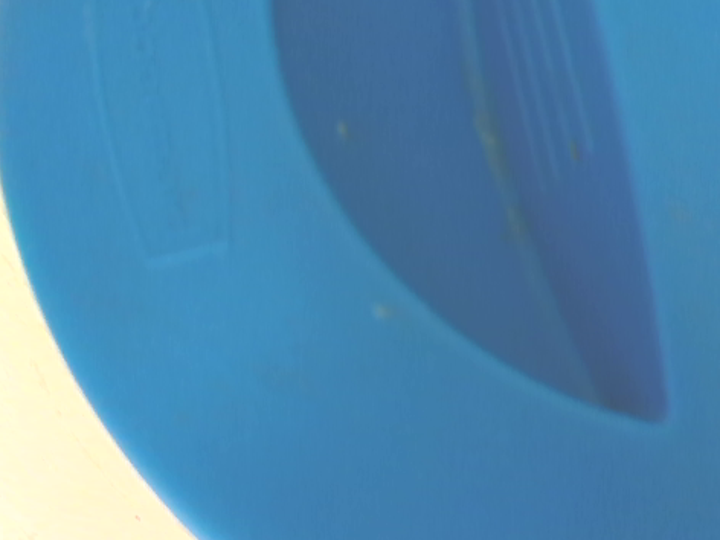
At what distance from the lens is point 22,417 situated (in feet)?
1.434

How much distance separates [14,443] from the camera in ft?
1.472

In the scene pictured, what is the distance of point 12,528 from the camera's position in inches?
19.52

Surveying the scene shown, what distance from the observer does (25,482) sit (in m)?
0.471

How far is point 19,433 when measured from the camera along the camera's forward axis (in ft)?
1.457

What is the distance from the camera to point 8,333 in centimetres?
39.8

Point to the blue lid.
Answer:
(345, 301)

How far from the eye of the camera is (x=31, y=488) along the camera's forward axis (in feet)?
1.561
